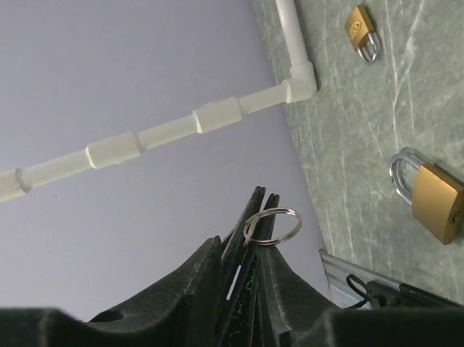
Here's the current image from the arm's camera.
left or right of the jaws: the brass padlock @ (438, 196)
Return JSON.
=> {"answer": "right"}
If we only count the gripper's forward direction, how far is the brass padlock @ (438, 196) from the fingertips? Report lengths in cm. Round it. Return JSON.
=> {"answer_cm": 14}
